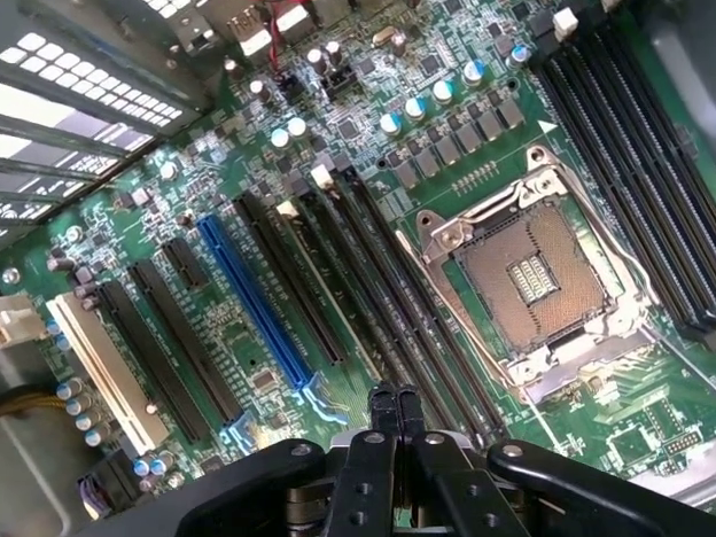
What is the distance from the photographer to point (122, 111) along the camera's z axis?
0.173 meters

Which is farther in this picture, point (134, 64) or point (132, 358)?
point (132, 358)

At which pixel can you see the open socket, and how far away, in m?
(527,282), 0.204 m

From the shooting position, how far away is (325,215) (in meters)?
0.205

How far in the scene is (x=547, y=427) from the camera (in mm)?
209

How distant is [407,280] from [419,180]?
4.5 cm

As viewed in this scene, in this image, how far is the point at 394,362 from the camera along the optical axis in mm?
211

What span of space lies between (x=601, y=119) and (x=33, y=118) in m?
0.220

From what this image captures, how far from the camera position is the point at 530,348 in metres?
0.203

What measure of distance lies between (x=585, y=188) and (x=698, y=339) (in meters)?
0.078

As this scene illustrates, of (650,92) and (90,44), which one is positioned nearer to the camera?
(90,44)

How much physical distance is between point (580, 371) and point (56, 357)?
25.5 centimetres

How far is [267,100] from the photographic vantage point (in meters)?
0.209

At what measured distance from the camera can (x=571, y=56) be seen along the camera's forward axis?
0.190 m

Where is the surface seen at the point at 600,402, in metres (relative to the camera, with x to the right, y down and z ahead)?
(0.112, 0.062, 0.206)

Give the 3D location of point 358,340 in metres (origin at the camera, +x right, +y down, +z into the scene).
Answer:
(0.000, 0.033, 0.209)

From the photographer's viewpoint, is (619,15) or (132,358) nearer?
(619,15)

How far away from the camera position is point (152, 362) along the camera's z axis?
217mm
